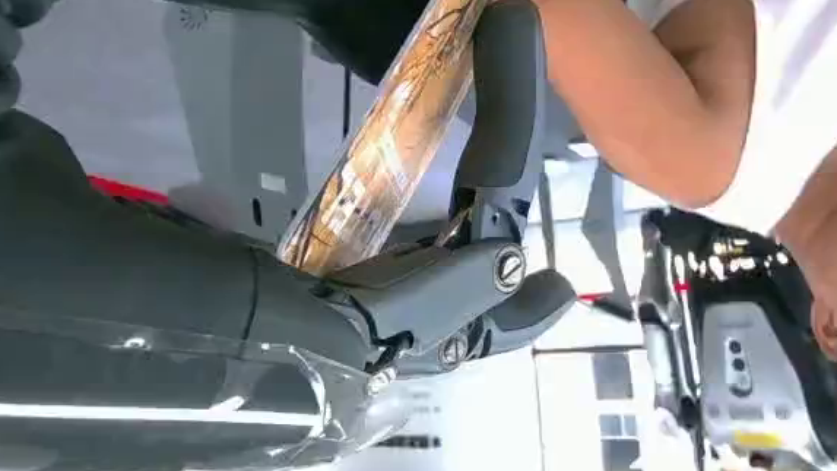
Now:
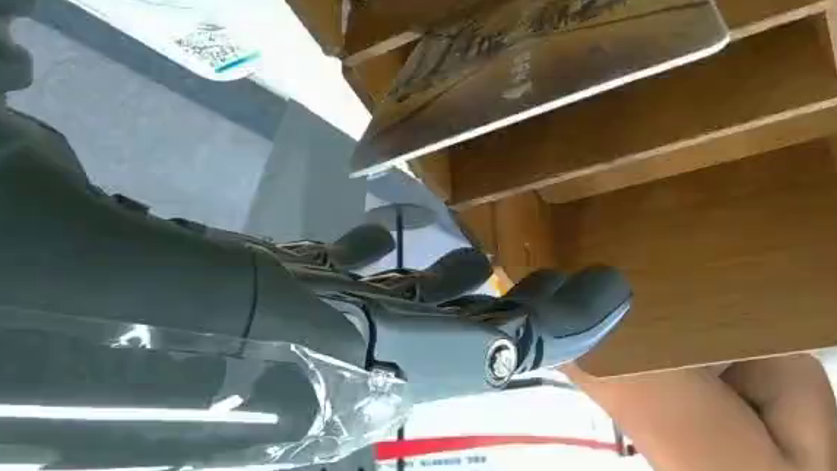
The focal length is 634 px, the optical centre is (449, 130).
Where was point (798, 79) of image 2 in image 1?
out of view
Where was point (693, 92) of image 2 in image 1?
out of view
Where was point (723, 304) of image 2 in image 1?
out of view
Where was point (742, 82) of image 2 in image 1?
out of view
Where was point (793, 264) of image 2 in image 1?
out of view
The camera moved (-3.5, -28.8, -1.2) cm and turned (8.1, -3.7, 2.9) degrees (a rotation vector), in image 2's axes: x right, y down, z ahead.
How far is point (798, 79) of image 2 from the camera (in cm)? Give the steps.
Match in image 1: out of view, so can't triangulate
Estimated depth ≈ 13.7 cm
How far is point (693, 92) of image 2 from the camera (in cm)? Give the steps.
Match in image 1: out of view, so can't triangulate
Estimated depth ≈ 14.9 cm
